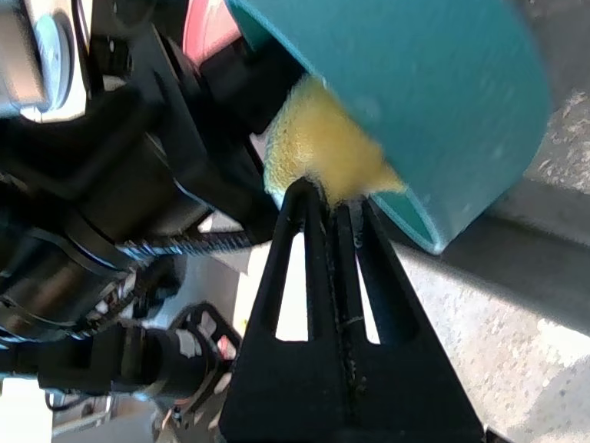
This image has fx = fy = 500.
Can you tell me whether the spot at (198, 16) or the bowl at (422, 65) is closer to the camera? bowl at (422, 65)
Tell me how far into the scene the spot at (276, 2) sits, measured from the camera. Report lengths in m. 0.128
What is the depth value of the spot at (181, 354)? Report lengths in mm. 588
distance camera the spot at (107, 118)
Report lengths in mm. 193
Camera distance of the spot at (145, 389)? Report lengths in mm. 557
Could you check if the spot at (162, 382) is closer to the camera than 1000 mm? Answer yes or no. yes
